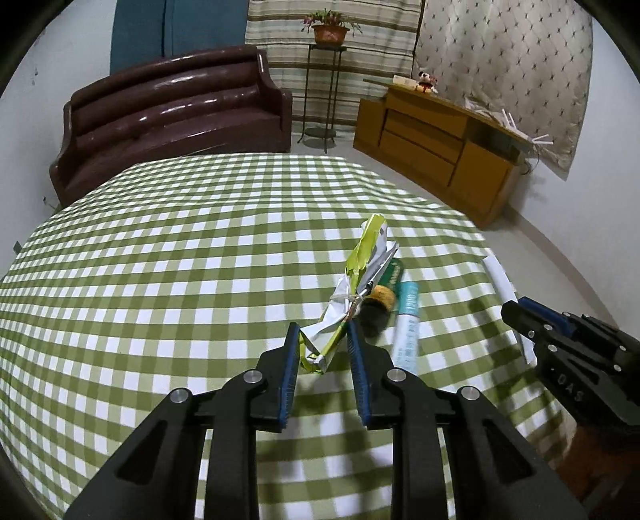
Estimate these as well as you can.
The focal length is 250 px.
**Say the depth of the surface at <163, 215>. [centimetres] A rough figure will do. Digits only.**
25

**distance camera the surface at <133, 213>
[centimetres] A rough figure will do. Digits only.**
25

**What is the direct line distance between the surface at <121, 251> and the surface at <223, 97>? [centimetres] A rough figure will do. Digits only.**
201

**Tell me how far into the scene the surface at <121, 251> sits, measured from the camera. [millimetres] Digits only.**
205

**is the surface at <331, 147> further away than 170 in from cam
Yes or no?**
No

